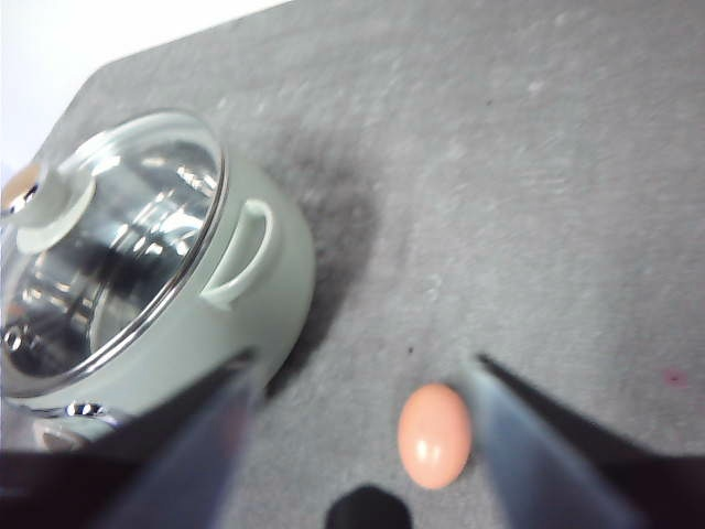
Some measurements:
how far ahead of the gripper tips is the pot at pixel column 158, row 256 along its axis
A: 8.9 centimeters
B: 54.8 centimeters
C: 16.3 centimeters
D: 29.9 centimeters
D

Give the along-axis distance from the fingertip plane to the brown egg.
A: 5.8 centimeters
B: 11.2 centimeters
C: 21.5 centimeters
B

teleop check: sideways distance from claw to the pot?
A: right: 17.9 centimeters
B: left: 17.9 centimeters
B

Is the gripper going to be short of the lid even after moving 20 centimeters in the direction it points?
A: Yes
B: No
A

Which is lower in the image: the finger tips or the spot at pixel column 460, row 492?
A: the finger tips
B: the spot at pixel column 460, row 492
B

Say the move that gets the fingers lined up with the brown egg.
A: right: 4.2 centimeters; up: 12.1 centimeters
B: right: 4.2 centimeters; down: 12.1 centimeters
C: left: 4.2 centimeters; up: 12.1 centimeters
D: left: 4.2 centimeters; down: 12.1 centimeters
B

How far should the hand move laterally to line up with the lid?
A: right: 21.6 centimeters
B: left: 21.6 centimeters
B

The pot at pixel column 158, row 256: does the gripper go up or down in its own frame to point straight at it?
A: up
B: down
B

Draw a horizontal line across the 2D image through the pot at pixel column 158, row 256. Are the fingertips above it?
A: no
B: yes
A

